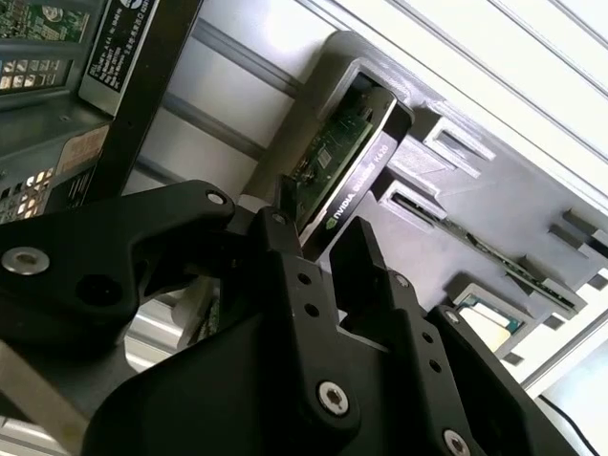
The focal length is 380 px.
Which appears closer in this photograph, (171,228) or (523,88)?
(171,228)

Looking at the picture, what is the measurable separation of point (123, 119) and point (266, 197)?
0.264 ft

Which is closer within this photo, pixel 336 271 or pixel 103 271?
pixel 103 271

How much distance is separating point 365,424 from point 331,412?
0.013 meters

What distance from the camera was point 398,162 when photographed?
0.205m

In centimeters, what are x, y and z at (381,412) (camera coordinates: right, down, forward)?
(1.5, 3.6, 7.3)

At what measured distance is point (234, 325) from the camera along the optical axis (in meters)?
0.077

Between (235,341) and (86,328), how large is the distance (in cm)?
2.6

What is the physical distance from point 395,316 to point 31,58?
0.152m

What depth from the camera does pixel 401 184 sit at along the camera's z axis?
188 millimetres

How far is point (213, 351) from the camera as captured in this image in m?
0.068

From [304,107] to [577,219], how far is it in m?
0.167

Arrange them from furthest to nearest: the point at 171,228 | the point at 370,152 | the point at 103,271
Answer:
the point at 370,152 → the point at 171,228 → the point at 103,271

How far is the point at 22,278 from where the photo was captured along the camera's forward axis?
2.32 inches

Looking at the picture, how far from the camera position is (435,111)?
187mm

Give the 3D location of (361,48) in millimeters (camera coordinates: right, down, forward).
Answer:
(28, -87, 182)

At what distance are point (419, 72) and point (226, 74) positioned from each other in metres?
0.098

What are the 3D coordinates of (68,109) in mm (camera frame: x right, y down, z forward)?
(-101, -51, 160)

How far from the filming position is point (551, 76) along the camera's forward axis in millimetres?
195

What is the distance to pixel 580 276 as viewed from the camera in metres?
0.239

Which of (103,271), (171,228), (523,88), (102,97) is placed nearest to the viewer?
(103,271)

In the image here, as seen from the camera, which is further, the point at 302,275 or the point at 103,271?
the point at 302,275

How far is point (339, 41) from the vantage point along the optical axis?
18.1 cm
